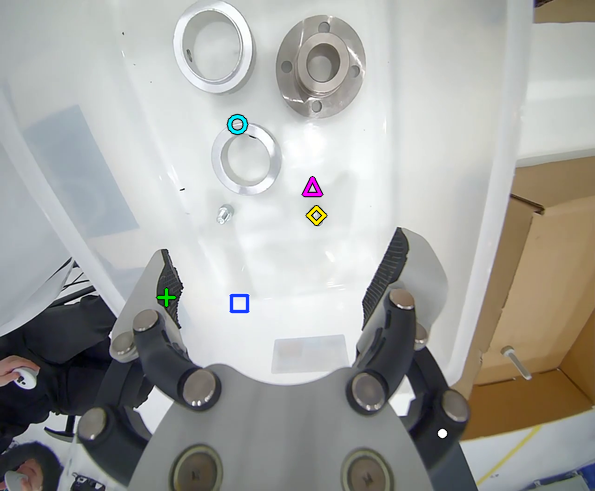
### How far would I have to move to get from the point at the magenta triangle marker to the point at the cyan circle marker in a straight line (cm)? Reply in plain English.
That's roughly 7.1 cm.

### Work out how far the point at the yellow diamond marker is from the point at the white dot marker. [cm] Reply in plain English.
Around 14.6 cm.

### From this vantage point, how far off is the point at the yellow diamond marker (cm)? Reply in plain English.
Maybe 18.2 cm.

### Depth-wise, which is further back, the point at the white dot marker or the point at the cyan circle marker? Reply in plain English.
It would be the point at the cyan circle marker.

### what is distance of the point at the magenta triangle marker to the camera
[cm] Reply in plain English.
18.0 cm.

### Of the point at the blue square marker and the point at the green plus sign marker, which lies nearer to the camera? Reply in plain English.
It's the point at the green plus sign marker.

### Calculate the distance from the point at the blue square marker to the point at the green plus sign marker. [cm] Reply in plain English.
About 16.3 cm, straight-line.

